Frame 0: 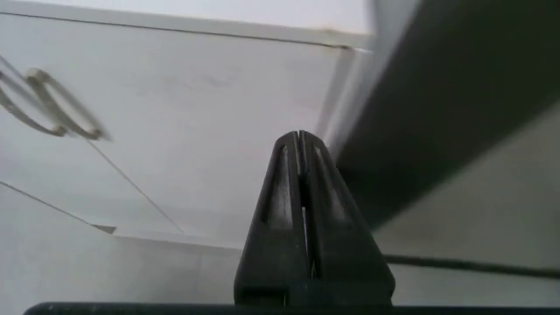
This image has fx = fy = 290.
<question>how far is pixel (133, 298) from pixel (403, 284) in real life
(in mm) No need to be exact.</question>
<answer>845 millimetres</answer>
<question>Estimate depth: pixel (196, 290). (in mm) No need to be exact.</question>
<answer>880 millimetres</answer>
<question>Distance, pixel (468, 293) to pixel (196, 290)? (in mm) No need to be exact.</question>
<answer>867 millimetres</answer>
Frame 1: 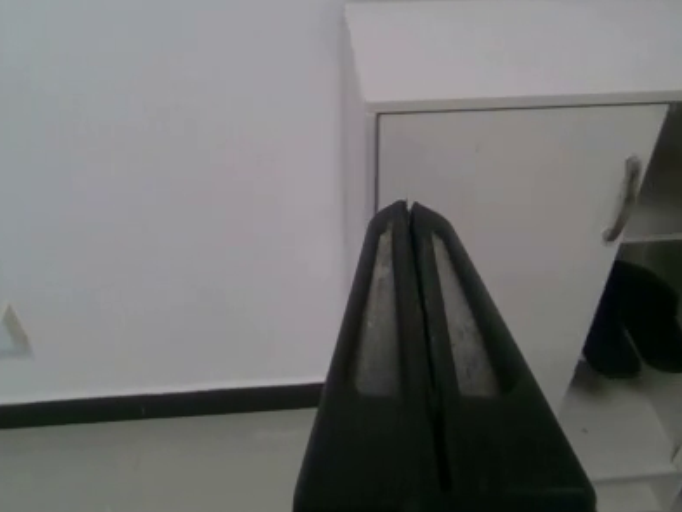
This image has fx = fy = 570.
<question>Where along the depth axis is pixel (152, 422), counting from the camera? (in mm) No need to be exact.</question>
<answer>1012 millimetres</answer>
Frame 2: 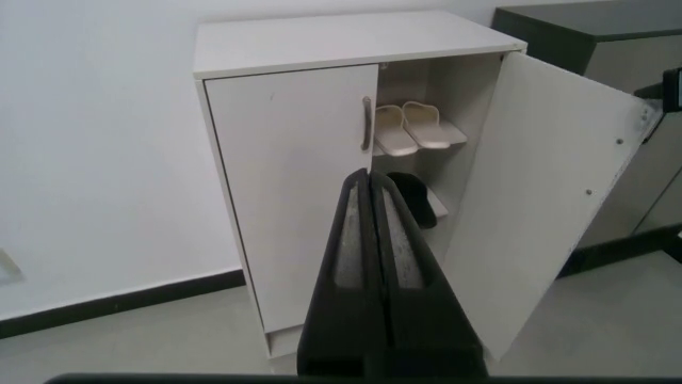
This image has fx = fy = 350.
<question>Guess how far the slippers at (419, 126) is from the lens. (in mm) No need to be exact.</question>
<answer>673 millimetres</answer>
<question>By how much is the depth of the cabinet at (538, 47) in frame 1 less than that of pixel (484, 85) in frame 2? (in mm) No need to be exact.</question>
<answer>127 millimetres</answer>
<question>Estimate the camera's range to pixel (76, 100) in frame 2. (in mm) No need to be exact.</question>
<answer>610 millimetres</answer>
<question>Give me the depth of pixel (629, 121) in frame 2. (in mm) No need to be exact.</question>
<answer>408 millimetres</answer>
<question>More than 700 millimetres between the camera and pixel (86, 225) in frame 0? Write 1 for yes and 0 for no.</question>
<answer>1</answer>
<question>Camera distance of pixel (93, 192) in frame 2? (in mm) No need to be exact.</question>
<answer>720 millimetres</answer>
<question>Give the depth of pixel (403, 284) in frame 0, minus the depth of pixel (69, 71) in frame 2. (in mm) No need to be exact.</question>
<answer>329 millimetres</answer>
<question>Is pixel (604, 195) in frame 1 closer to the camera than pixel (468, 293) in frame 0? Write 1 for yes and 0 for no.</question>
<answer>1</answer>
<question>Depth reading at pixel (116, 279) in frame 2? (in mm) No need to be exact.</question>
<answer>880 millimetres</answer>
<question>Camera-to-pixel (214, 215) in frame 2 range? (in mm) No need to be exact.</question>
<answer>844 millimetres</answer>
